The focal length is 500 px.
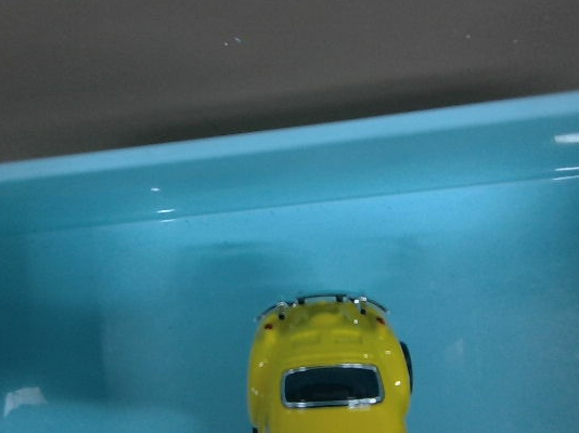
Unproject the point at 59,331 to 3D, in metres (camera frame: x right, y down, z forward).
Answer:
(-0.101, 0.051, 0.218)

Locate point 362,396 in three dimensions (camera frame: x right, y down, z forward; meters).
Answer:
(0.018, 0.044, 0.120)

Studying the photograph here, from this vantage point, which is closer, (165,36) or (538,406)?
(538,406)

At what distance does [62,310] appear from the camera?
8.60 inches

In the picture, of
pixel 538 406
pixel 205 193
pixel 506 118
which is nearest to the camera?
pixel 506 118

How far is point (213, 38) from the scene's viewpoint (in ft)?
0.712

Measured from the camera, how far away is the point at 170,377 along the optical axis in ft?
0.695

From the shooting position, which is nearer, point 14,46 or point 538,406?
point 538,406

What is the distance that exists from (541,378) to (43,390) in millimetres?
208

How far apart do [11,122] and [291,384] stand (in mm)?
185

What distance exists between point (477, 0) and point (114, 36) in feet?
0.510

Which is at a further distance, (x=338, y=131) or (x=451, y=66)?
(x=451, y=66)

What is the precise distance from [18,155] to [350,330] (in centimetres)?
17.8

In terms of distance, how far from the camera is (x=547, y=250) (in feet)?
0.641

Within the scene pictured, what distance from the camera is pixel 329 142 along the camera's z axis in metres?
0.107

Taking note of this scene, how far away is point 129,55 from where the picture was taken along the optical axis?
22.2 cm

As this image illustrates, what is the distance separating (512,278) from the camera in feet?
0.645

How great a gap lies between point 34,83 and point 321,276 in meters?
0.156

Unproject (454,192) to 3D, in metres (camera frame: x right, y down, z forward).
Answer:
(0.066, -0.010, 0.201)

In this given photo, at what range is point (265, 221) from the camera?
8.24 inches

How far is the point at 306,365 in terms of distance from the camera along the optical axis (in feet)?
0.410

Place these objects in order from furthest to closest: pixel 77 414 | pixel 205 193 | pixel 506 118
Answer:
pixel 77 414
pixel 205 193
pixel 506 118

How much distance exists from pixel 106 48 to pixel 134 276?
102mm
